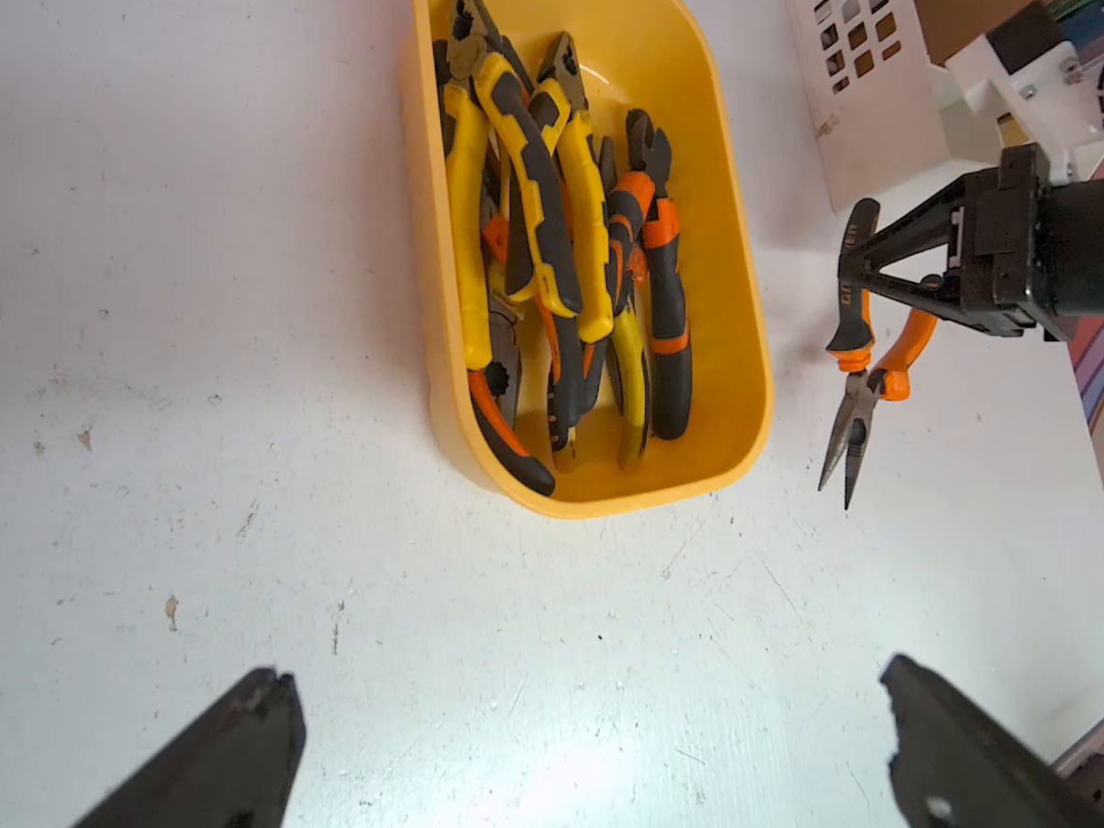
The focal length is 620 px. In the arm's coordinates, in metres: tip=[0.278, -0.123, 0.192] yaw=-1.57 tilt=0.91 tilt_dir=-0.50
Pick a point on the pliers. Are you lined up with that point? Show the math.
Pliers: pixel (875, 387)
Going straight down, the gripper lands at: (342, 613)
Offset right in the image ≈ 0.290 m
Offset up in the image ≈ 0.112 m
Image right, in the arm's axes = (cos(yaw), sin(yaw)) = (cos(-1.57), sin(-1.57)) = (0.001, -1.000)
Image up, in the arm's axes = (-sin(yaw), cos(yaw)) = (1.000, 0.001)
Move = offset right · image right + offset up · image up = 0.290 · (0.001, -1.000) + 0.112 · (1.000, 0.001) = (0.112, -0.290) m
Goal = tip + move = (0.278, -0.123) + (0.112, -0.290) = (0.390, -0.413) m
Distance to move = √(0.112² + (-0.290)²) = 0.311 m
Lined up (within 0.02 m)? 0.311 ≥ 0.02, so no
